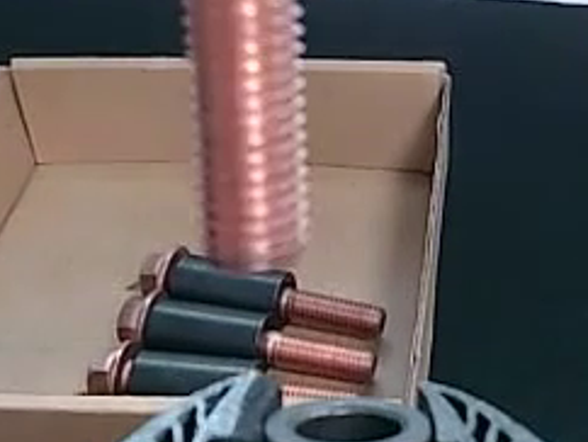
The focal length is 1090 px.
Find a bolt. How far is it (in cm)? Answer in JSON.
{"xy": [176, 270], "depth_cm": 33.6}
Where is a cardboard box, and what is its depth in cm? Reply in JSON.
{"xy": [3, 312], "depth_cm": 34.8}
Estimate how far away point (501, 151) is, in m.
0.402
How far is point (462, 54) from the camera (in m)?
0.455
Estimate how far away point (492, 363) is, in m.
0.323
